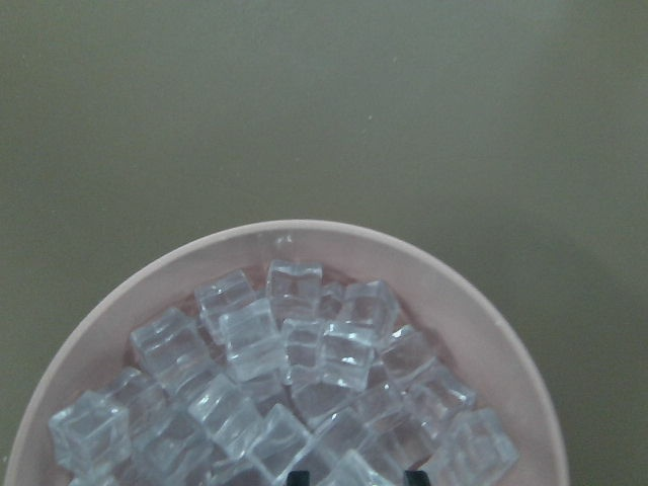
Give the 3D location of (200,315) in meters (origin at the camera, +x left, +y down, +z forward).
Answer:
(0.054, 0.030, 0.206)

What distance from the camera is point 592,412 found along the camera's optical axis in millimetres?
268

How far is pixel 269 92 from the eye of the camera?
291mm

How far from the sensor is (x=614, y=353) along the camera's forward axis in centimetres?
27.4

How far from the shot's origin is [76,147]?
0.280 m

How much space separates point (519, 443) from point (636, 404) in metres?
0.119

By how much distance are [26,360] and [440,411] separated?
0.222 m

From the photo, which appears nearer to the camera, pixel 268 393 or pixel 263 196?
pixel 268 393

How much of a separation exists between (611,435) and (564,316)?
71 mm

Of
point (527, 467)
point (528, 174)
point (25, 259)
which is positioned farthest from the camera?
point (528, 174)

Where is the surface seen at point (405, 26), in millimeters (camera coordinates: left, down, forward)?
(-52, -141, 303)

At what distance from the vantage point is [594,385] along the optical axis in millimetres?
271

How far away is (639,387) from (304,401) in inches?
7.96

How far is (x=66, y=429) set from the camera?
0.557 ft

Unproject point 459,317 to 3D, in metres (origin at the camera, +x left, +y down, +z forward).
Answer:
(-0.057, 0.030, 0.200)

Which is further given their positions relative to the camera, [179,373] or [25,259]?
[25,259]

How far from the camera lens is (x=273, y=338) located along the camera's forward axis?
20.3 cm

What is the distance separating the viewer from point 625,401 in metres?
0.270

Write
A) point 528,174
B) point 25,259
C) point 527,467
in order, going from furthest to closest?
point 528,174
point 25,259
point 527,467

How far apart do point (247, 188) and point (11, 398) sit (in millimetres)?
173

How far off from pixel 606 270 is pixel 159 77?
296 mm

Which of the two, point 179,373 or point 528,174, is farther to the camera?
point 528,174

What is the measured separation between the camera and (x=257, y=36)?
0.975ft
